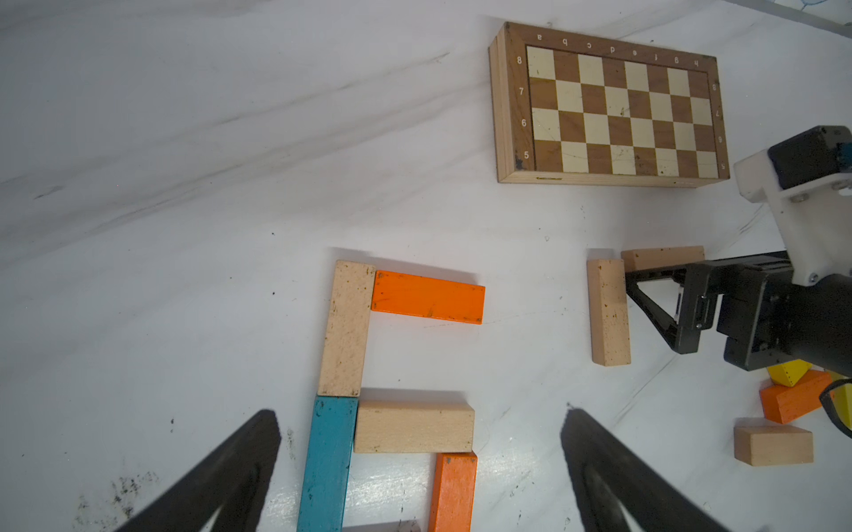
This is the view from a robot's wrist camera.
[request] Does the hand's line of travel pass the orange top bar located at (406, 294) at a distance of 2 cm or less? True or false?
[reply] False.
[request] How big is the sideways gap from the hand to the teal block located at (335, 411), and which way, in cm?
[reply] Left 6.0 cm.
[request] Is the checkered board located at (608, 111) sitting left or right of the fingertips?
[reply] Right.
[request] Tell me how much farther the gripper must advance to line up with the teal block. I need it in cm.
[reply] About 7.8 cm.
[request] in my own camera frame should I move up or down so I'm pointing straight at the checkered board located at (608, 111)
[reply] Up.
